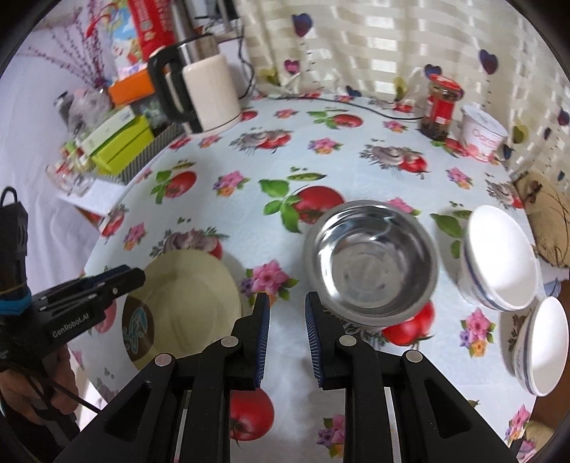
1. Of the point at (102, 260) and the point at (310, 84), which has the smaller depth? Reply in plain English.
The nearer to the camera, of the point at (102, 260) and the point at (310, 84), is the point at (102, 260).
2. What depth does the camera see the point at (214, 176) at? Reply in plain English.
In camera coordinates, the point at (214, 176) has a depth of 34.1 cm.
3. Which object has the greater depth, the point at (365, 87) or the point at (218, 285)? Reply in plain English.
From the camera's viewpoint, the farther of the point at (365, 87) and the point at (218, 285) is the point at (365, 87).
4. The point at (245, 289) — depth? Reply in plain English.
Measured from the camera, the point at (245, 289) is 22.7 cm away.
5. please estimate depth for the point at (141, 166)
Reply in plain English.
The point at (141, 166) is at a depth of 42.0 cm.
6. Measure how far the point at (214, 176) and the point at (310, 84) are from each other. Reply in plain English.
The point at (310, 84) lies at a distance from the point at (214, 176) of about 36.8 cm.
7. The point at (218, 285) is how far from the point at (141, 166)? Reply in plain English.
The distance of the point at (141, 166) from the point at (218, 285) is about 41.7 cm.
